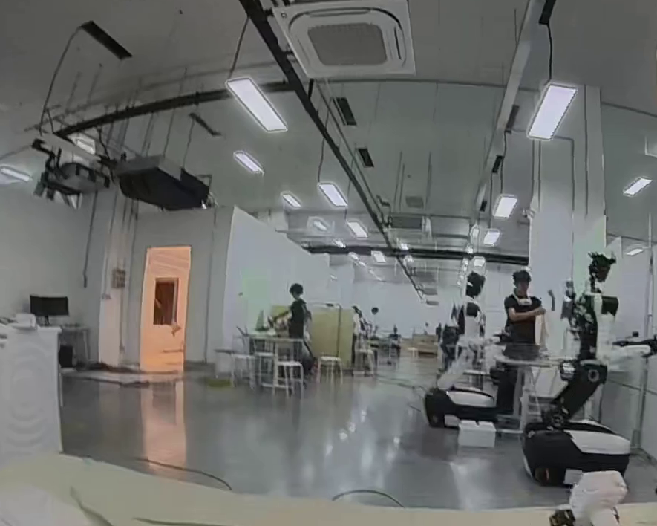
Query: Work out how far point (154, 185) is from the camera's viewpoint. In metres, please. Reply in plain English.
Result: Depth: 7.08 meters.
Query: Work out how far point (176, 241) is from the camera's viewpoint. In metres, please. Reply in plain English.
Result: Depth: 7.75 meters.
Query: Work out how far point (449, 447) is from the camera's viewpoint. In metres, please. Reply in plain English.
Result: Depth: 3.05 meters.
Query: Work out how far point (485, 429) is from the camera's viewpoint. In metres, please. Reply in plain English.
Result: Depth: 3.09 meters.
Query: Work out how far point (341, 517) is from the camera's viewpoint. In metres, please. Reply in plain English.
Result: Depth: 0.83 meters.
